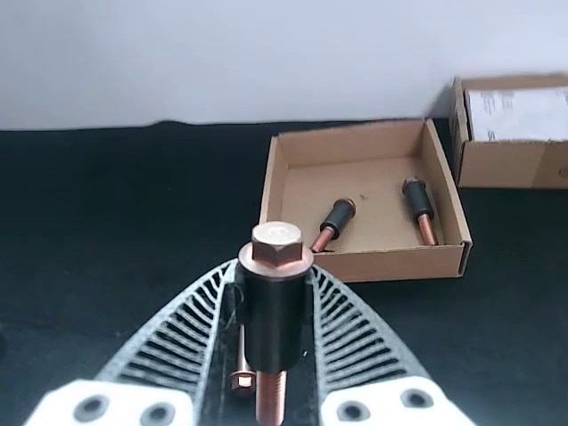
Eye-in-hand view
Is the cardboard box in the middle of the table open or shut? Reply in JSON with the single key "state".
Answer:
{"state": "open"}
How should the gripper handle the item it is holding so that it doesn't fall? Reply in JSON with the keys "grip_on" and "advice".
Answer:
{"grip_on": "the black cylindrical part", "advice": "Keep a firm, even grip from both sides and hold it upright while moving it slowly."}
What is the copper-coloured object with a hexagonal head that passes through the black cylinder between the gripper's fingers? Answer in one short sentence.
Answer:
It is a copper-coloured hex-head bolt.
The spot at pixel x=90, y=69 or the sleeve @ x=268, y=321: which one is farther away from the camera? Answer in a sentence.
Answer:
Comparing the sleeve @ x=268, y=321 and the spot at pixel x=90, y=69, the more distant object is the spot at pixel x=90, y=69.
